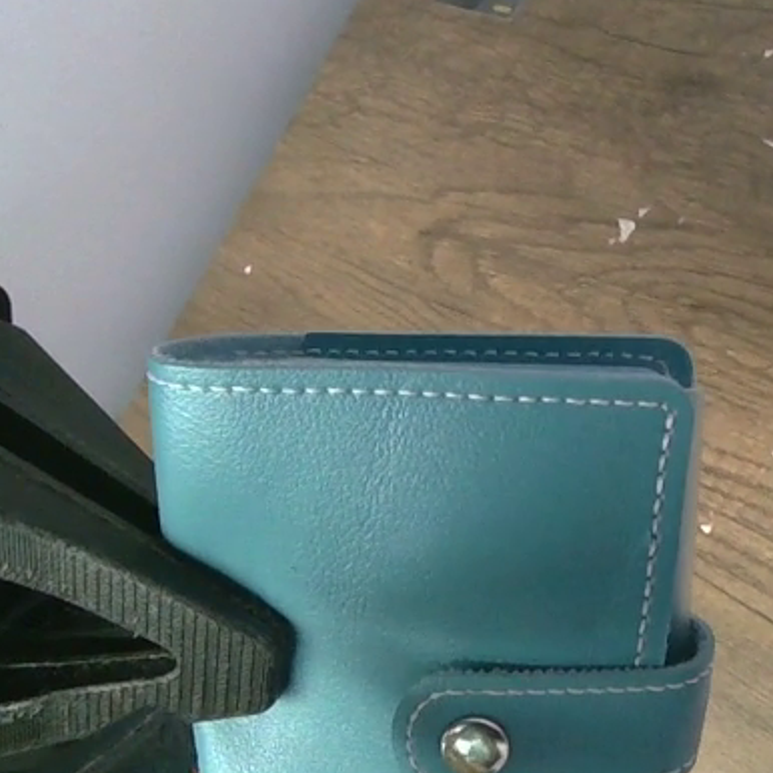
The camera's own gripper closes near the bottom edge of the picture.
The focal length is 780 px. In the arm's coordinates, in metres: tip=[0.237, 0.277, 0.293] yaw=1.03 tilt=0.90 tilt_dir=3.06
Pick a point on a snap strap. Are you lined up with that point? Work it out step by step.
Snap strap: at (485, 735)
Spot straight below the gripper: (583, 756)
Offset right in the picture ≈ -0.011 m
Offset up in the picture ≈ 0.003 m
Picture right, in the arm's axes = (cos(yaw), sin(yaw)) = (cos(1.03), sin(1.03)) = (0.515, 0.857)
Picture up, in the arm's axes = (-sin(yaw), cos(yaw)) = (-0.857, 0.515)
Move = offset right · picture right + offset up · picture up = -0.011 · (0.515, 0.857) + 0.003 · (-0.857, 0.515) = (-0.008, -0.008) m
New position = tip + move = (0.237, 0.277) + (-0.008, -0.008) = (0.229, 0.269) m
Length of the move = √((-0.008)² + (-0.008)²) = 0.011 m
Lined up (within 0.02 m)? 0.011 < 0.02, so yes
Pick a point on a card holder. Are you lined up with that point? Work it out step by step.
Card holder: at (457, 509)
Spot straight below the gripper: (583, 756)
Offset right in the picture ≈ -0.007 m
Offset up in the picture ≈ 0.032 m
Picture right, in the arm's axes = (cos(yaw), sin(yaw)) = (cos(1.03), sin(1.03)) = (0.515, 0.857)
Picture up, in the arm's axes = (-sin(yaw), cos(yaw)) = (-0.857, 0.515)
Move = offset right · picture right + offset up · picture up = -0.007 · (0.515, 0.857) + 0.032 · (-0.857, 0.515) = (-0.031, 0.010) m
New position = tip + move = (0.237, 0.277) + (-0.031, 0.010) = (0.206, 0.287) m
Length of the move = √((-0.031)² + 0.010²) = 0.033 m
Lined up (within 0.02 m)? 0.033 ≥ 0.02, so no
